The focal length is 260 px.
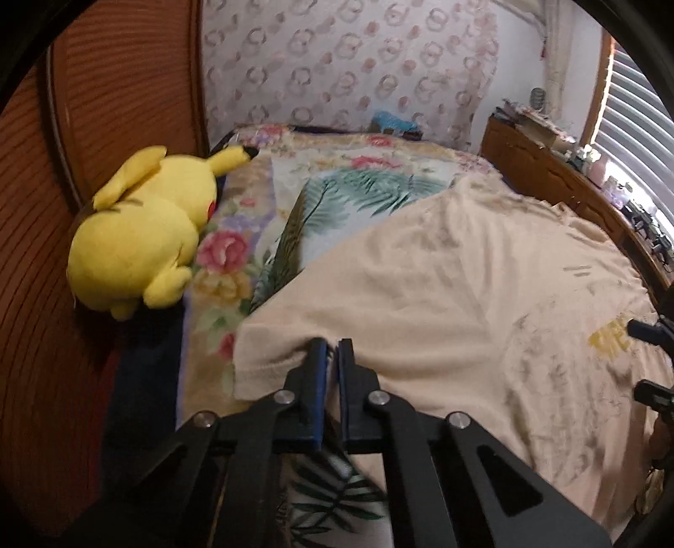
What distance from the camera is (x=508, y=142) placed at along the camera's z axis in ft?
4.938

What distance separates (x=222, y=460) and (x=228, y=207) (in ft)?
2.049

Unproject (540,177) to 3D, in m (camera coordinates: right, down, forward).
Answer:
(1.421, -0.709, 1.253)

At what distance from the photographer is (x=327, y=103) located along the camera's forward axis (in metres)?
1.586

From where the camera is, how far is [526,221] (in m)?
0.264

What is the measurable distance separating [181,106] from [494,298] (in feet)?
3.399

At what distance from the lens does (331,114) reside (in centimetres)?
166.2

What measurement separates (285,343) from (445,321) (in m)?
0.102

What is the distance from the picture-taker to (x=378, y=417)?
2.82 inches

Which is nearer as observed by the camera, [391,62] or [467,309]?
[467,309]

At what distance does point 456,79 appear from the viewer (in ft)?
4.584

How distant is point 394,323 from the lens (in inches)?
6.08

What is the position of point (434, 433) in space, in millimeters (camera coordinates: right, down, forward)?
(30, 47, 65)

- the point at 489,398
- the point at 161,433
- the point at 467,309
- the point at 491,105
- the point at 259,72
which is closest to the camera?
the point at 489,398

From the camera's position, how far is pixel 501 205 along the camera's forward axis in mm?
276

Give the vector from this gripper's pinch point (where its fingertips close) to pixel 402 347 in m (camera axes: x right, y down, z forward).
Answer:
(0.039, 0.004, 0.011)

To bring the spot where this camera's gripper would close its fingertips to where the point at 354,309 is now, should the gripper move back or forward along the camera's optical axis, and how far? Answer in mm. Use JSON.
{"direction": "forward", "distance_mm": 28}

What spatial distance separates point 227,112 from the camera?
153.6 centimetres

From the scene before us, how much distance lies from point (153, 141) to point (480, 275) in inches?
33.09

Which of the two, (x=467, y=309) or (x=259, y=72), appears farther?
(x=259, y=72)

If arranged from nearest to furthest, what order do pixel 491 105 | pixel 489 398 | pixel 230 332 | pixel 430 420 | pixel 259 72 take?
pixel 430 420 → pixel 489 398 → pixel 230 332 → pixel 259 72 → pixel 491 105

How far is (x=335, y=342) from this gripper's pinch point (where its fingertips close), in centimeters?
0.8

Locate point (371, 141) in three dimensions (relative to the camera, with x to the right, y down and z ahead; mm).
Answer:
(183, -691, 1150)

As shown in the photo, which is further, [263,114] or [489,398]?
[263,114]

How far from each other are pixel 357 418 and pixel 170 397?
1.207ft

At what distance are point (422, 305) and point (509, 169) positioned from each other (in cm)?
213.3

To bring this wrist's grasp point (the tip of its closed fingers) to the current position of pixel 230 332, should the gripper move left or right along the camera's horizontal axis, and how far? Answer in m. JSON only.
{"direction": "left", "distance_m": 0.167}
